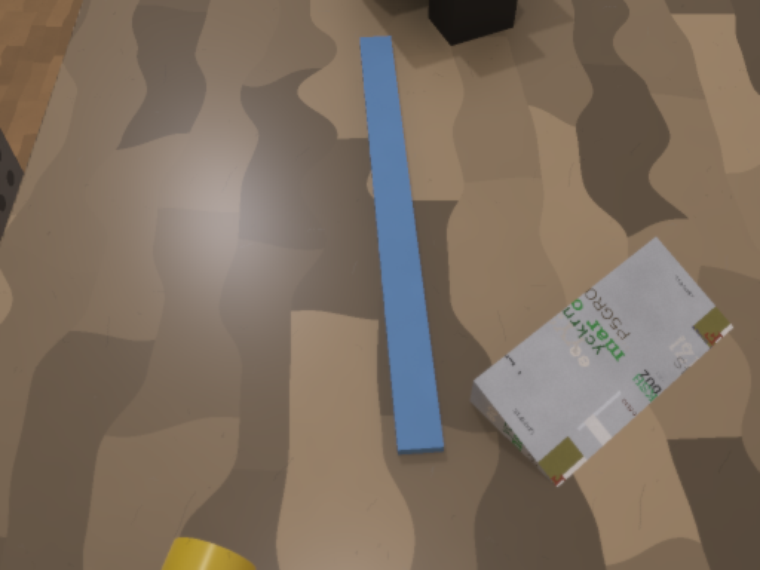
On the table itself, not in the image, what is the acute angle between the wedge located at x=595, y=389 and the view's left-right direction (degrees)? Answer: About 40 degrees
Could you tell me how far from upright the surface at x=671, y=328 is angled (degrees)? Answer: About 70 degrees
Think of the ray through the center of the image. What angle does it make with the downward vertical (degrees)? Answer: About 36 degrees
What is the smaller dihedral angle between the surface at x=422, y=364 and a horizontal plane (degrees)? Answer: About 0 degrees
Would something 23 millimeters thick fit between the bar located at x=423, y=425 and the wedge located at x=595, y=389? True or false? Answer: False
